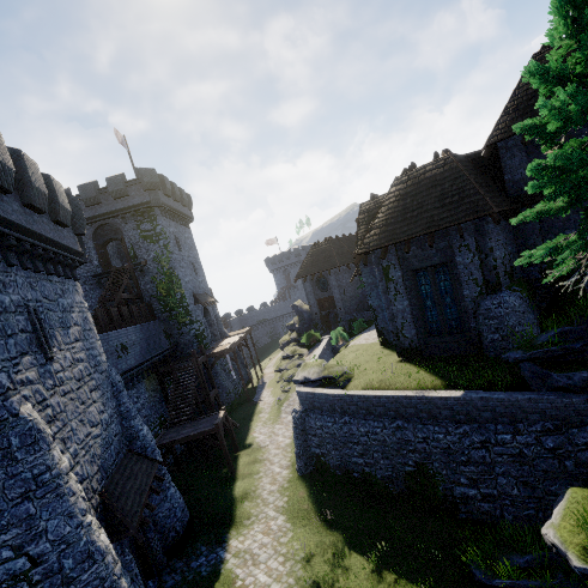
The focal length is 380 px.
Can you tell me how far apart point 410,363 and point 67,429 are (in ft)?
46.7

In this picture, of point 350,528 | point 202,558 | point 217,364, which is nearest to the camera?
point 350,528

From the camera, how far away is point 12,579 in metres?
9.12

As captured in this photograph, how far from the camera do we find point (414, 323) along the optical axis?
61.3ft

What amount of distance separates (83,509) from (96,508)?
2253 mm

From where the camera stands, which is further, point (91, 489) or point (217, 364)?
point (217, 364)

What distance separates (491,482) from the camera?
464 inches

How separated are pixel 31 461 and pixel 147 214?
29.7 meters

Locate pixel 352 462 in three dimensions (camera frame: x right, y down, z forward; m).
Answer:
(2.67, 7.58, 16.36)

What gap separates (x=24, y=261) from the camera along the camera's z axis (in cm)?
1345

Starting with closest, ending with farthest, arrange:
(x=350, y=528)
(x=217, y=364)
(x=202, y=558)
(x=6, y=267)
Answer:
1. (x=6, y=267)
2. (x=350, y=528)
3. (x=202, y=558)
4. (x=217, y=364)

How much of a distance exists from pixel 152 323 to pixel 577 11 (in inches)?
1212

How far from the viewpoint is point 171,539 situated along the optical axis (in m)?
17.6

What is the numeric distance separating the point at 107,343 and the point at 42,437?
44.9ft

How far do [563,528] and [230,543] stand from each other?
44.4 ft

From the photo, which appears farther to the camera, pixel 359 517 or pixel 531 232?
pixel 531 232

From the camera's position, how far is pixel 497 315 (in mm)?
15317

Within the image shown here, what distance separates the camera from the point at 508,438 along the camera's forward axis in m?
11.4

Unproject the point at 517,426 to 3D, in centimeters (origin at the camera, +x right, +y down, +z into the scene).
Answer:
(723, 429, 1145)

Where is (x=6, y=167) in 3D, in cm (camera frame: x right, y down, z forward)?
(-835, -364, 1238)

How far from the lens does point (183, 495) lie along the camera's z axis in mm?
21478

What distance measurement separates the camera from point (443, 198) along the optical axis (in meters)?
16.9
